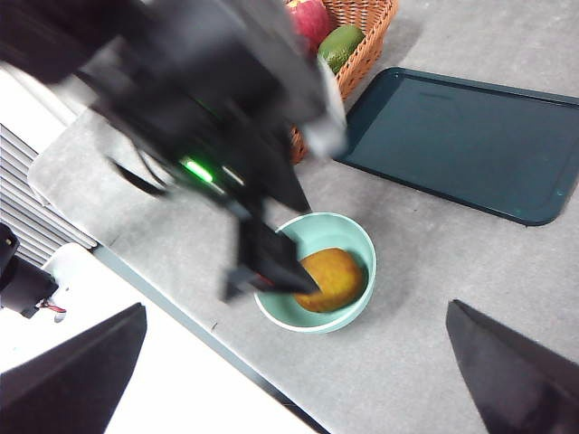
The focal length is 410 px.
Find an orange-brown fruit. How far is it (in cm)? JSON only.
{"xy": [334, 276], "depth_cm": 37.6}
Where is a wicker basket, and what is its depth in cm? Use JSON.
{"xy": [362, 54], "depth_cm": 50.7}
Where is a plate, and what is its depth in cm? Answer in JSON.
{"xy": [462, 140], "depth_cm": 45.6}
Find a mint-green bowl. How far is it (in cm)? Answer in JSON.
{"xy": [358, 244], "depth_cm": 40.0}
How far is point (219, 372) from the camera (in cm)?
41.4
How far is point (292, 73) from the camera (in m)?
0.191
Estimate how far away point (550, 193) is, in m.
0.389
